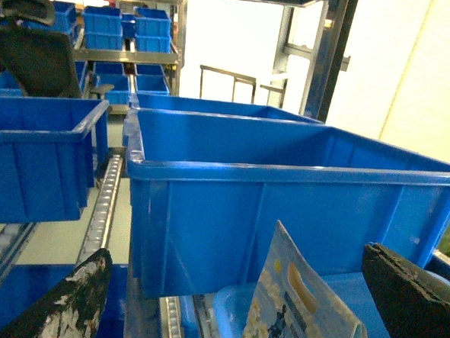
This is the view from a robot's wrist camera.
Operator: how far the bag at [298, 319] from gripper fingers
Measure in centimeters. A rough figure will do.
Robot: 17 centimetres
